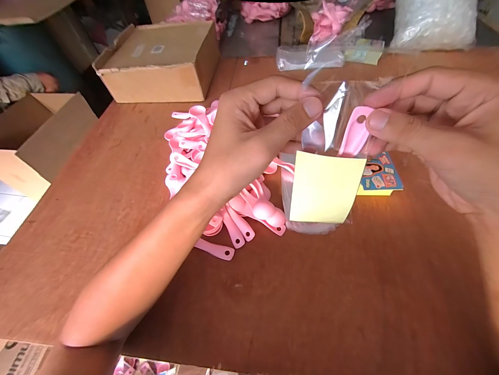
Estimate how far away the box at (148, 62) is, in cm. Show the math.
Edges: (92, 65), (219, 58)
True span ≈ 36.3 cm
Span in pixels = sqrt((219 - 92)^2 + (65 - 58)^2) = 127 px
Focal length ≈ 220 px
Distance from the camera = focal length * true span / span in pixels = 220 * 36.3 / 127 = 62.9 cm
